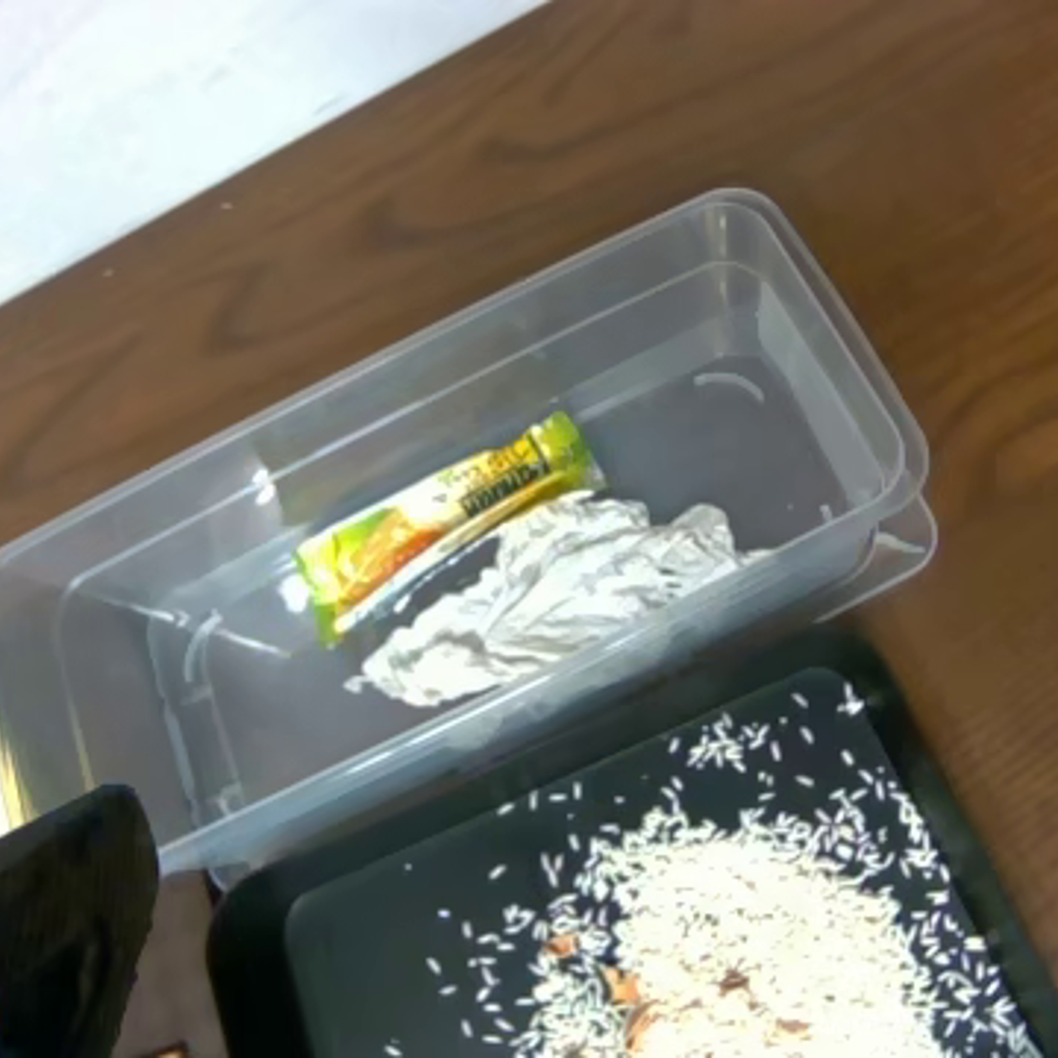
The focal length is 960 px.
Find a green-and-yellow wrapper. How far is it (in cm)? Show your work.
Pixel: (368, 556)
Edge pixels: (311, 596), (580, 439)
Size in the image = √((580 − 311)² + (596 − 439)²) = 311 px
Actual size ≈ 13.1 cm
Distance from the camera = focal length × actual size / size in the image = 960 × 13.1 / 311 = 40.4 cm
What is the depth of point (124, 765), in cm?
36.3
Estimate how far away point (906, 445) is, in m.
0.290
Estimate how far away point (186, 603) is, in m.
0.410
